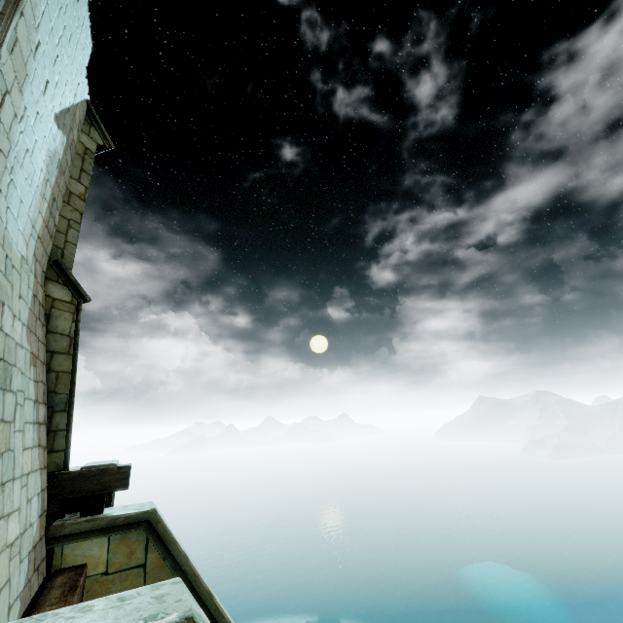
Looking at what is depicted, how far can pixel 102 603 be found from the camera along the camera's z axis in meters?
2.75

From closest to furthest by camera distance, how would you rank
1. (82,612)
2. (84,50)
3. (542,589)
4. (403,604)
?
(82,612), (84,50), (542,589), (403,604)

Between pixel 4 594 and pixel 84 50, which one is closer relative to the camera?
pixel 4 594

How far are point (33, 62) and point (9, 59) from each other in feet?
2.82

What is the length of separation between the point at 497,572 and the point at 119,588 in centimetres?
10332

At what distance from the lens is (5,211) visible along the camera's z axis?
4.20 m

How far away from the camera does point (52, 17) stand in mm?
4945

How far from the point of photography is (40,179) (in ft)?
17.3

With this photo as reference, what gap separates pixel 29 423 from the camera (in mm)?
4719

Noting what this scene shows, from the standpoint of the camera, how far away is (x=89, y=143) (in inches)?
299

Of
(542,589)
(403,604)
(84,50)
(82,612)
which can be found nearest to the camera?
(82,612)

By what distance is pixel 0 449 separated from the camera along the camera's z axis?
3.62m

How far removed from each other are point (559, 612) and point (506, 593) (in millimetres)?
9156

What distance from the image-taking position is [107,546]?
5.61 meters

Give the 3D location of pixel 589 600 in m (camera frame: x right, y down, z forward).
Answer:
(62.12, 64.51, 69.62)

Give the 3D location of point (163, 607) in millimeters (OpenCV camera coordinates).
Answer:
(-1247, 2490, 2617)

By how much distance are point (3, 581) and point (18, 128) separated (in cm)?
563

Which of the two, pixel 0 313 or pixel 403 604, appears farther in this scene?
pixel 403 604

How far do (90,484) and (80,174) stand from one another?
263 inches

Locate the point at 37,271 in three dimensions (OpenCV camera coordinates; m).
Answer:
(-4.94, -0.73, 5.62)

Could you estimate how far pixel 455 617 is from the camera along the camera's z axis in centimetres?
7212

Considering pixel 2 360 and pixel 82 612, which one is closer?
pixel 82 612

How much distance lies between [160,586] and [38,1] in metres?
7.57
